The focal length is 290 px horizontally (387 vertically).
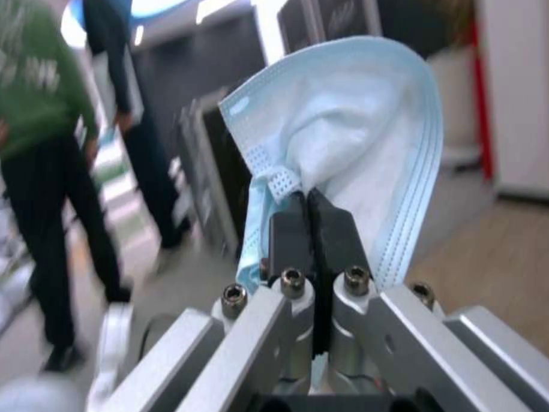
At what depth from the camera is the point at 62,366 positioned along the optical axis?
1.344 meters

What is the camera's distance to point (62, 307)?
130.2 cm

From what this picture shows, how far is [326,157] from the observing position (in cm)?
15.4

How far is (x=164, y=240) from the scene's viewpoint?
2.174m

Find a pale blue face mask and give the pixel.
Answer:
[351, 127]

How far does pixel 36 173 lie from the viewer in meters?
1.198

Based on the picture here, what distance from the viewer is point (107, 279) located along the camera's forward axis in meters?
1.531

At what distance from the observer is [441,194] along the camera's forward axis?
5.018ft

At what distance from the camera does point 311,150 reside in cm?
15.4
